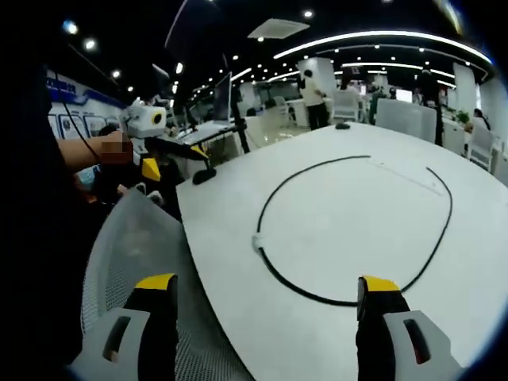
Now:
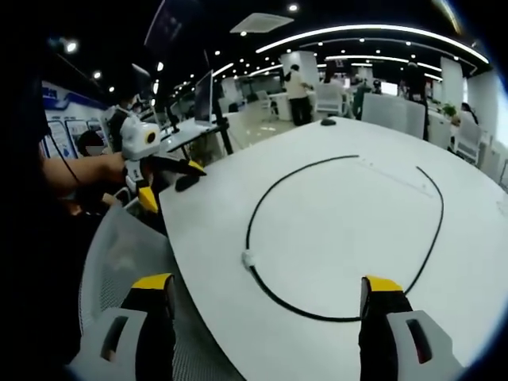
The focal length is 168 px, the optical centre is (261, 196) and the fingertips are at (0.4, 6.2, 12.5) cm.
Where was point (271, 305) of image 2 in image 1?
[277, 286]
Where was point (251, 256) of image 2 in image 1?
[260, 239]
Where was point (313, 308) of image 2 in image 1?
[320, 291]
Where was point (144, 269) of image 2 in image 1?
[156, 254]
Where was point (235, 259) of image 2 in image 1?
[245, 242]
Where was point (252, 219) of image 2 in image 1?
[265, 207]
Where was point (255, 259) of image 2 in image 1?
[265, 242]
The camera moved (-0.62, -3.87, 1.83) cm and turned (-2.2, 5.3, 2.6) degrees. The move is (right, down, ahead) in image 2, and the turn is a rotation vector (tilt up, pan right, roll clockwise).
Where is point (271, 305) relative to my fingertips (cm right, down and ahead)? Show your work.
Match in image 1: (277, 286)
Lens distortion: too large to triangulate
Depth ≈ 21.4 cm
Right of the camera ≈ 1.5 cm
Down from the camera ≈ 16.3 cm
From the fingertips = (right, down, depth) - fingertips = (1.5, 16.3, 21.4) - (0.4, 6.2, 12.5) = (1.1, 10.1, 8.9) cm
Between the fingers? no
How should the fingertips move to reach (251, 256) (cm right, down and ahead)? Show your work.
Match in image 1: (260, 239)
Lens distortion: too large to triangulate
Depth ≈ 28.3 cm
Right of the camera ≈ -1.8 cm
Down from the camera ≈ 10.6 cm
From the fingertips = (right, down, depth) - fingertips = (-1.8, 10.6, 28.3) - (0.4, 6.2, 12.5) = (-2.2, 4.4, 15.8) cm
Between the fingers? no
